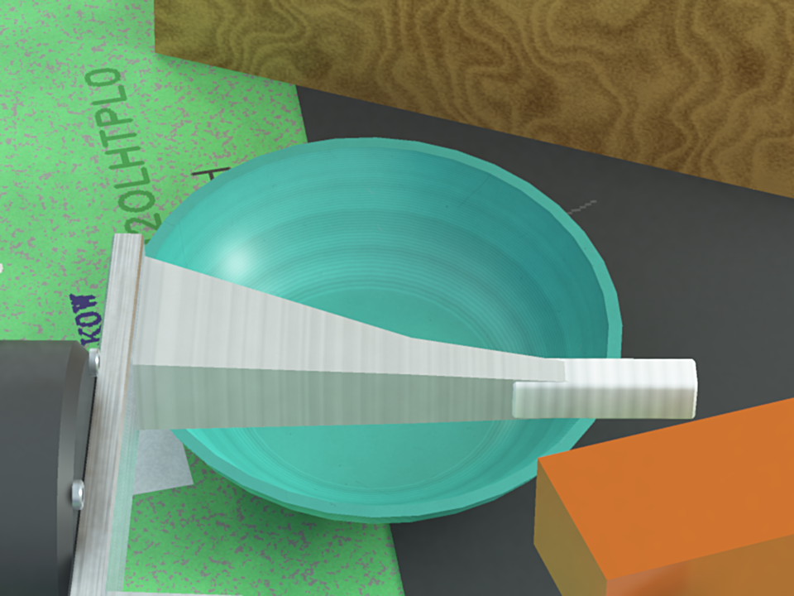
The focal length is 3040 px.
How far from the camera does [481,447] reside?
26.84 inches

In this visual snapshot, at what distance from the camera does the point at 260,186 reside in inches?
27.73

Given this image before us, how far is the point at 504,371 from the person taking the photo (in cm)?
55.2

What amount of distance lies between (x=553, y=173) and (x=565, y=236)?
2.06 inches

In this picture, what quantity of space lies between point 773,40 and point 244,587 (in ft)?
0.584

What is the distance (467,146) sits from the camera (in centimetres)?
74.9

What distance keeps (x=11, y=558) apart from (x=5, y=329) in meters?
0.206

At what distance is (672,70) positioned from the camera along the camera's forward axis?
28.43 inches

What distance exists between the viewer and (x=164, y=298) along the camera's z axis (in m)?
0.564

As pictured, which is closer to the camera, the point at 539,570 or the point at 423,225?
the point at 539,570

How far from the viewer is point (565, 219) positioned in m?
0.696

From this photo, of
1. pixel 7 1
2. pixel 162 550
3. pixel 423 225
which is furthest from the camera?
pixel 7 1

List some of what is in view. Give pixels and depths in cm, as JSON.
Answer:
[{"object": "bowl", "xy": [408, 277], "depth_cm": 71.2}]

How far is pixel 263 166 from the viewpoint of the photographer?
70.3 centimetres

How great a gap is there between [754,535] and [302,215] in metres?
0.223

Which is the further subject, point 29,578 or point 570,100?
point 570,100

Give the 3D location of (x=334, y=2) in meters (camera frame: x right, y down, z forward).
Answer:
(-0.015, -0.072, 0.735)

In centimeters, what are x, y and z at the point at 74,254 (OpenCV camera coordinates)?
(-7.7, -1.0, 72.1)
